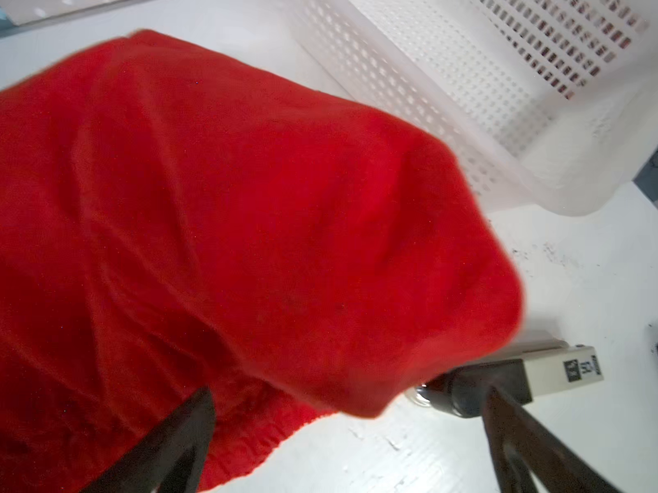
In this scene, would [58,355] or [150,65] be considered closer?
[150,65]

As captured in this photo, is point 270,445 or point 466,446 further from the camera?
point 466,446

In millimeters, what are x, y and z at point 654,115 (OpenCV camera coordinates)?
(233, -88, 181)

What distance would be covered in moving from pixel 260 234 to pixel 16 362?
18.5 centimetres

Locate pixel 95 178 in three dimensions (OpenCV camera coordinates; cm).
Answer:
(-8.0, -2.2, 10.0)

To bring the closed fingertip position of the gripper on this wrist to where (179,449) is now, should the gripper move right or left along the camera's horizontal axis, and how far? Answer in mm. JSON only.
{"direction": "left", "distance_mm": 46}

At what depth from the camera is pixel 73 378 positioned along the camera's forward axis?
0.516ft

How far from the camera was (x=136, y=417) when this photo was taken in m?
0.142

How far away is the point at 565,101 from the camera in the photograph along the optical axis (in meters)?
0.305

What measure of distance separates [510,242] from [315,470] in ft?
0.818

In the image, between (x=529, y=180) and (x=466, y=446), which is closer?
(x=529, y=180)

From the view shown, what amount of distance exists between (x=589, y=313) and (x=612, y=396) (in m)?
0.066

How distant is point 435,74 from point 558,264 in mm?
237

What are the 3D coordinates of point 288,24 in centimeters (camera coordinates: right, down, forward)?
(-4.4, -23.2, 30.8)

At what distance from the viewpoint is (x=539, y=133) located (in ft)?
0.997

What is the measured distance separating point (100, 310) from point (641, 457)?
1.280 feet

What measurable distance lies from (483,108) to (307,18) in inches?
8.33

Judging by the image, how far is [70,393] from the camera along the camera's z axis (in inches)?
6.78

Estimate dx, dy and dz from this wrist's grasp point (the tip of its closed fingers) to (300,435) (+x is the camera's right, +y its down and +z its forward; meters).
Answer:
(-0.025, 0.078, 0.109)

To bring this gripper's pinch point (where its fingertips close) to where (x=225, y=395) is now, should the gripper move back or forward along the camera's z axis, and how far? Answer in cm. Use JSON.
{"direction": "forward", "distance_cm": 4.5}

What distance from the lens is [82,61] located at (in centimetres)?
14.4

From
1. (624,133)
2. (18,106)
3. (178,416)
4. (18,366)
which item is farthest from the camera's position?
(624,133)

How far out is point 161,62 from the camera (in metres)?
0.100

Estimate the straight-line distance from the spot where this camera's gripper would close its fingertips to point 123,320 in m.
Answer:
0.102

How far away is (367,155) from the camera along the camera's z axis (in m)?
0.082

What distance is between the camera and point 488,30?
1.098 feet

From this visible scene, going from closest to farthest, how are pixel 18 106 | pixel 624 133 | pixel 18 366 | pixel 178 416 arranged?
pixel 178 416 → pixel 18 106 → pixel 18 366 → pixel 624 133
